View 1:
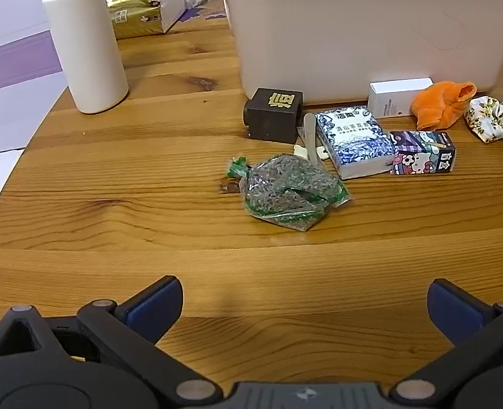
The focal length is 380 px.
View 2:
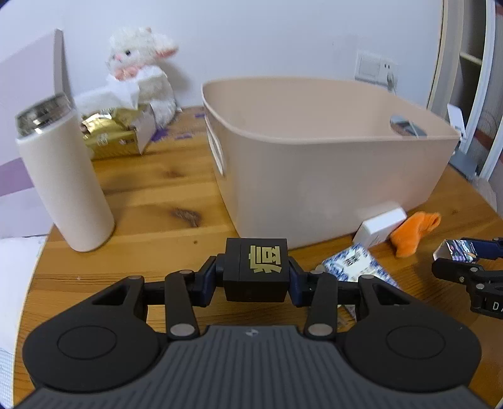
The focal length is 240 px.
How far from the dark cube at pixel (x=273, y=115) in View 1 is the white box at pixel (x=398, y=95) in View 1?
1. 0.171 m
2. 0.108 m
2. 0.108 m

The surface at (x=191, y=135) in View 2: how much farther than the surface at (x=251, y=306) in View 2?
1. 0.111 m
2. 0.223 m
2. 0.223 m

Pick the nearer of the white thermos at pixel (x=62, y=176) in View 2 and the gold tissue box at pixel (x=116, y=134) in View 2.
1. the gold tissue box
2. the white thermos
2. the white thermos

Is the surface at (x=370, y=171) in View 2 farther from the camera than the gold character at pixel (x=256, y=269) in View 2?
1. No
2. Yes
2. Yes

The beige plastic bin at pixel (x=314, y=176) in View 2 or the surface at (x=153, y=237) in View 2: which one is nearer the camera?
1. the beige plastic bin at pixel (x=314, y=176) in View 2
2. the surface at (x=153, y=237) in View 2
1. the beige plastic bin at pixel (x=314, y=176) in View 2

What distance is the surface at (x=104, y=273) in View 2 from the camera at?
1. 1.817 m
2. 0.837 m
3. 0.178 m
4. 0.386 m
3. 0.178 m

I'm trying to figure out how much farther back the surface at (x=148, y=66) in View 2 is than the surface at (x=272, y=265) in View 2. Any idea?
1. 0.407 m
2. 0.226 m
2. 0.226 m

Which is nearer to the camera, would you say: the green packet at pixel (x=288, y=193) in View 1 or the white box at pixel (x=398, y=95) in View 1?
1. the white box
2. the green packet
2. the green packet

